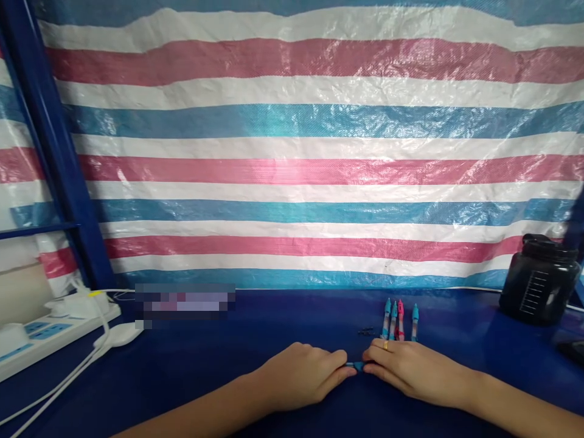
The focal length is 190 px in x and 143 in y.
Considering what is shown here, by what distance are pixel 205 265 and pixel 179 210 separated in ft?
0.717

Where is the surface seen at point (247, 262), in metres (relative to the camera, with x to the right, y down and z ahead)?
(-0.121, 0.167, 0.612)

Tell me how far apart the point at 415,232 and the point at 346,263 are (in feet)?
0.729

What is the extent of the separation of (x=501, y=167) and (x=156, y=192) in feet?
2.791

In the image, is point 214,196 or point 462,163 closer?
point 462,163

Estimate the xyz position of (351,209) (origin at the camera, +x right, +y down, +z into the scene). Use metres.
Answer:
(0.149, -0.032, 0.472)

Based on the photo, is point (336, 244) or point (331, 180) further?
point (336, 244)

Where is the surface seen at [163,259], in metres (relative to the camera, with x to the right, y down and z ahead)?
(-0.354, 0.151, 0.655)

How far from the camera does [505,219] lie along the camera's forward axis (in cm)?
35.7

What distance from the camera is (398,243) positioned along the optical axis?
18.74 inches

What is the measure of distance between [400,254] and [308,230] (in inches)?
10.34

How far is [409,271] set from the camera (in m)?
0.461

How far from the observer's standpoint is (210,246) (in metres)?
0.645

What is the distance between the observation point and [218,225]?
60.1 cm

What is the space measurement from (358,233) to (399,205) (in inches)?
5.66

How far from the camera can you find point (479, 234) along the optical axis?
387 mm

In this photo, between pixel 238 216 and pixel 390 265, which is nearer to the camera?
pixel 390 265

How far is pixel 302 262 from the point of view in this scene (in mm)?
567

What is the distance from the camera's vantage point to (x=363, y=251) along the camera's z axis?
0.511 m

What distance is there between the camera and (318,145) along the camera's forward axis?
0.414 m

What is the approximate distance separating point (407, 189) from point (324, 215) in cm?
22.2
